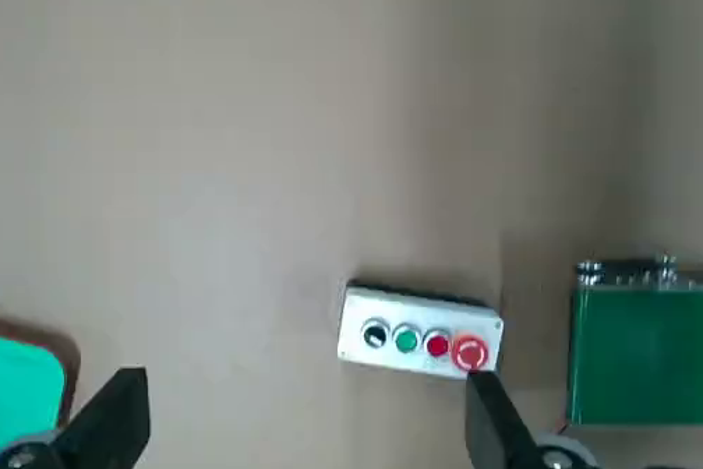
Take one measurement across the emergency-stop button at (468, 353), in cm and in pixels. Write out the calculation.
True size ≈ 3.6 cm
Edges: (452, 353), (487, 353)
Size in the image = 487 - 452 = 35 px
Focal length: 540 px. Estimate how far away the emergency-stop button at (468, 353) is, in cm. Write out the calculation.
Depth = focal length * true size / size in the image = 540 * 3.6 / 35 = 55.5 cm
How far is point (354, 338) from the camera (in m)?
0.576
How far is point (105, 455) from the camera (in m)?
0.116
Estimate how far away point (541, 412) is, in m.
0.655
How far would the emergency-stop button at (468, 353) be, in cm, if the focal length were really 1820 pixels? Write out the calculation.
Depth = focal length * true size / size in the image = 1820 * 3.6 / 35 = 187.2 cm
